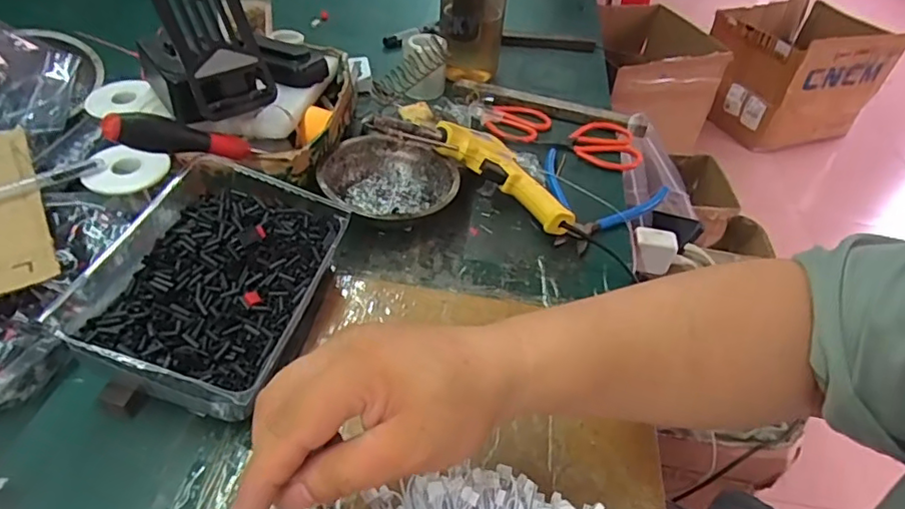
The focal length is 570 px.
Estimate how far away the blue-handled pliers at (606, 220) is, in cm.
56.4
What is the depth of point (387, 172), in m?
0.523
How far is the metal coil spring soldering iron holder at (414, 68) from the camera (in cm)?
70.1
